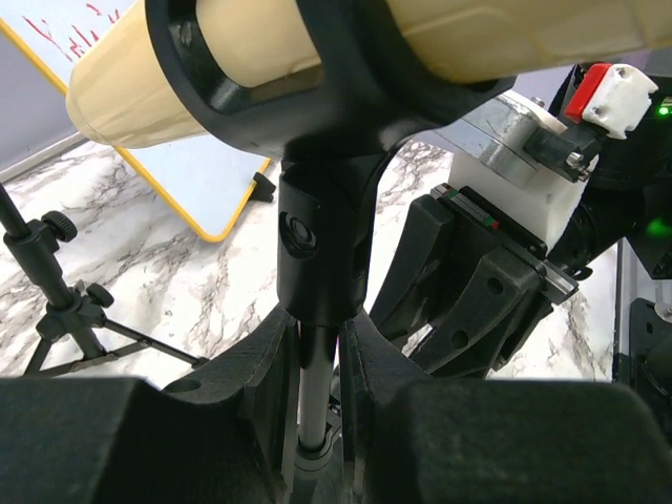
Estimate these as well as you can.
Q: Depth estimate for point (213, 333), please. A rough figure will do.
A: 393 mm
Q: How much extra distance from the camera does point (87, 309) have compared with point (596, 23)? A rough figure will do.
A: 250 mm
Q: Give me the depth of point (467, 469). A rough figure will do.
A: 30 mm
